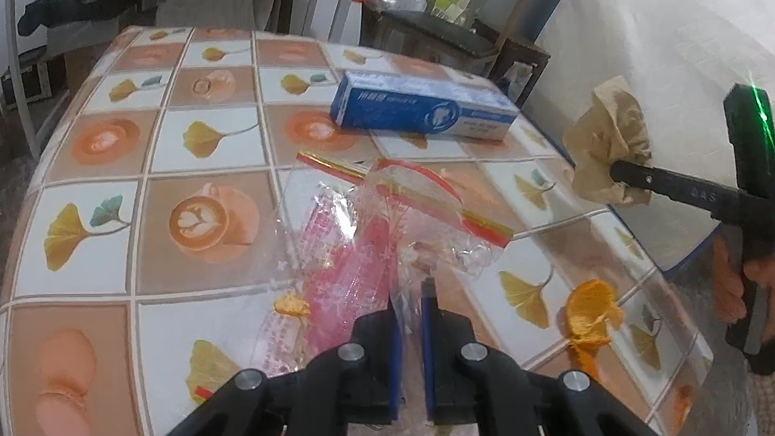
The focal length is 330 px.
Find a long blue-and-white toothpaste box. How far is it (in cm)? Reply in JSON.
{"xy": [369, 101], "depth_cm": 28.7}
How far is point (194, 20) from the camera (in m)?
0.875
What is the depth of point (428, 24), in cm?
110.6
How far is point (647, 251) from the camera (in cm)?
129.0
